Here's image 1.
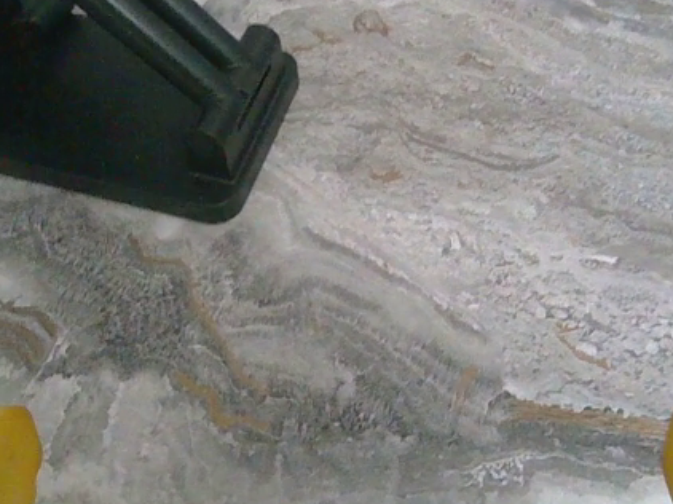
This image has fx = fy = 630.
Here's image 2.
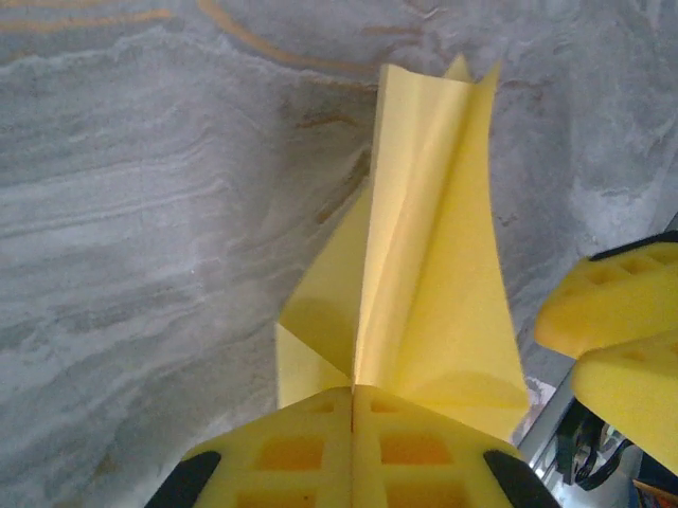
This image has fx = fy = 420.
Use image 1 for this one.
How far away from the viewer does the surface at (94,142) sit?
About 0.189 meters
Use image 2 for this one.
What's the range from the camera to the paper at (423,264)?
About 0.125 meters
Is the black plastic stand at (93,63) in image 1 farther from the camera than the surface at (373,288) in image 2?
Yes
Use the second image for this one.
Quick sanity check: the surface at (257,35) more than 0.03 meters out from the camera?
Yes
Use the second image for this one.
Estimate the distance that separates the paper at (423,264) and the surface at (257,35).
About 0.075 meters
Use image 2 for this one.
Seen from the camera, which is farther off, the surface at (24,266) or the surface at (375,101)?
The surface at (375,101)
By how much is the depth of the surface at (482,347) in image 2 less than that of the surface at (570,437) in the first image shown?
0.028 meters
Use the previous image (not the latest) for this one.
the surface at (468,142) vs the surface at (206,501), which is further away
The surface at (468,142)
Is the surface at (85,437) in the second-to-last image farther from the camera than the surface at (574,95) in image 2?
No
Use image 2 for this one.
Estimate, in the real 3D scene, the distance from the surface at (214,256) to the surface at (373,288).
About 0.045 meters
